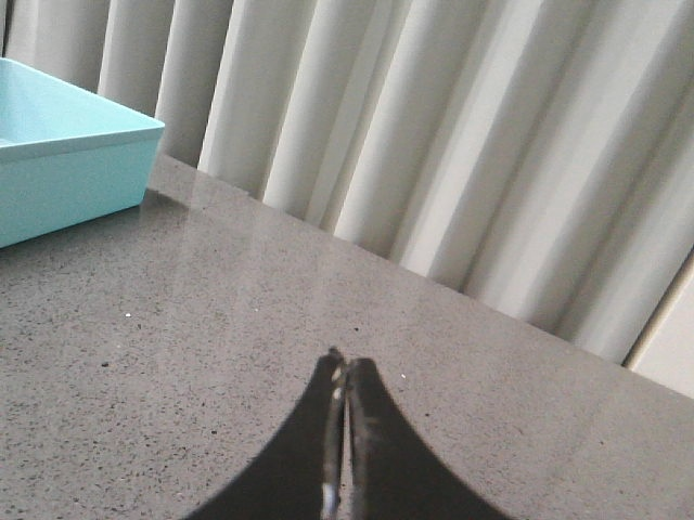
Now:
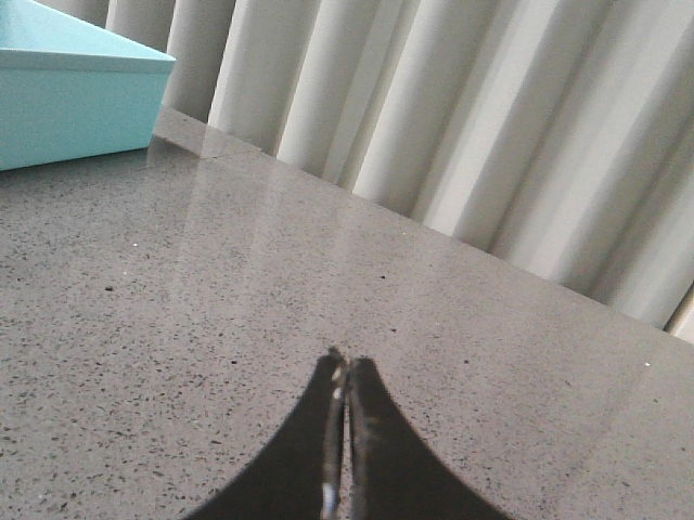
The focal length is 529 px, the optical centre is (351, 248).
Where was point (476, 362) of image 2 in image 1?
[436, 414]
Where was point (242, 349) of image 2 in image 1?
[222, 418]
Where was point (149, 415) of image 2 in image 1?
[139, 490]
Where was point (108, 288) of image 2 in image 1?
[104, 364]
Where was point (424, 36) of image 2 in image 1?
[396, 95]
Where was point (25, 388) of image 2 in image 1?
[34, 471]
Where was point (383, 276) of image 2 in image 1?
[356, 328]
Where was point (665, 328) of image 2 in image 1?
[623, 363]
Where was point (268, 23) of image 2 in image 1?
[252, 78]
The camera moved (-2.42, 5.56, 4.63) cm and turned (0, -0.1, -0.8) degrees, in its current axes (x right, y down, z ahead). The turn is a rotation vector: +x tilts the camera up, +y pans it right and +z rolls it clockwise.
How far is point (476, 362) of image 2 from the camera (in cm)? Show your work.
In image 1: (436, 414)
Lens distortion: small
Corrected for the turn = (436, 414) rotated by (0, 0.1, 0.8) degrees = (435, 415)
Shift in y = 415 - 362 = 53 px
Pixels from centre = 415 - 248 = 167 px
Depth = (focal length * move down - pixels from centre * move ahead) / shift = (529 * 5.56 - 167 * 4.63) / 53 = (2941.24 - 773.21) / 53 = 2168.03 / 53 = 40.9 cm
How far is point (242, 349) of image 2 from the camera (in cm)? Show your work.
In image 1: (222, 418)
Lens distortion: small
Corrected for the turn = (222, 418) rotated by (0, 0.1, 0.8) degrees = (221, 416)
Shift in y = 416 - 349 = 67 px
Pixels from centre = 416 - 248 = 168 px
Depth = (focal length * move down - pixels from centre * move ahead) / shift = (529 * 5.56 - 168 * 4.63) / 67 = (2941.24 - 777.84) / 67 = 2163.4 / 67 = 32.3 cm
